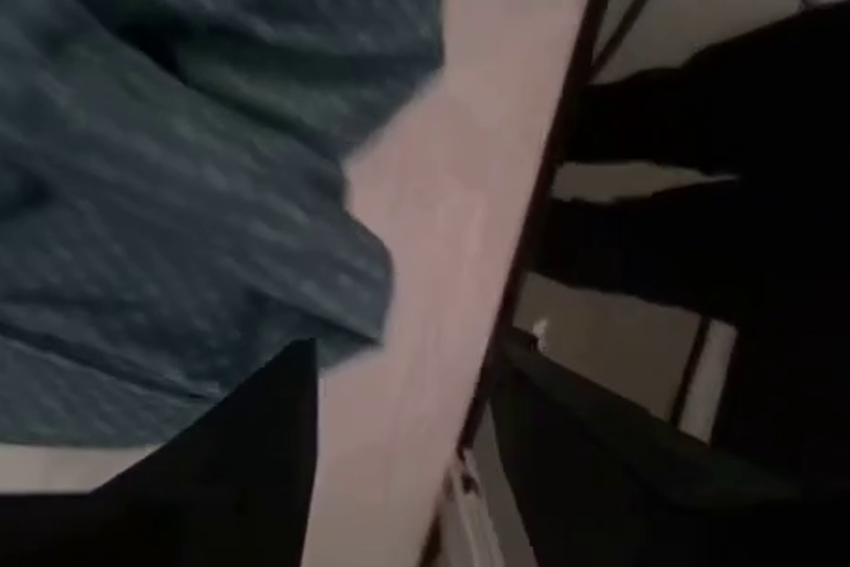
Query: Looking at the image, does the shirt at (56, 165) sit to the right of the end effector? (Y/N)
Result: N.
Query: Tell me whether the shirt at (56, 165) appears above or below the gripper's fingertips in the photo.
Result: Above.
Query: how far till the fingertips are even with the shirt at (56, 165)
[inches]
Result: 3.3 inches.
